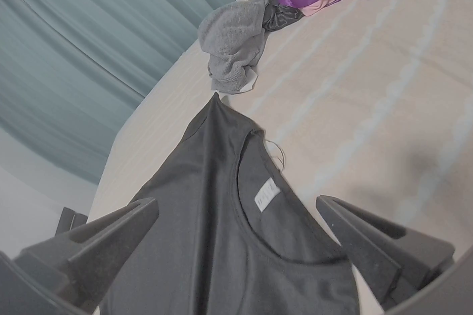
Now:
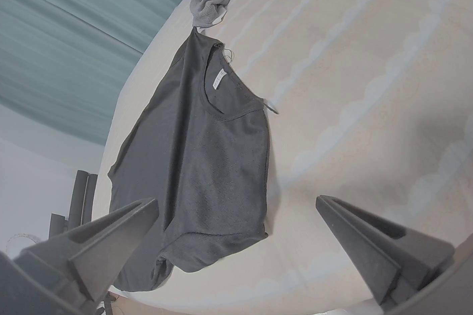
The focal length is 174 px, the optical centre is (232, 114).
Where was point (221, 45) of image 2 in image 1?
[261, 133]
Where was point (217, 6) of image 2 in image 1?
[245, 68]
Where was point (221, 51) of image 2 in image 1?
[261, 143]
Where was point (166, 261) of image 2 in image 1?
out of view
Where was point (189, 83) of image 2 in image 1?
[213, 183]
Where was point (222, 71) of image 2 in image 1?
[272, 184]
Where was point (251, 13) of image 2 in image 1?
[303, 91]
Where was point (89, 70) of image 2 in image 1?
[86, 105]
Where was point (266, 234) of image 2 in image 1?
out of view
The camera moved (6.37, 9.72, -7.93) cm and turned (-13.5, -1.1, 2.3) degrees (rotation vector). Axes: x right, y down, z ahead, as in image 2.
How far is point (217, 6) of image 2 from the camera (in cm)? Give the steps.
Match in image 1: (245, 68)
Lens distortion: too large to triangulate
Depth by eye ~ 39.1 cm
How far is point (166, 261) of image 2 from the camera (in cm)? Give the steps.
Match in image 1: out of view, so can't triangulate
Depth by eye ~ 19.2 cm
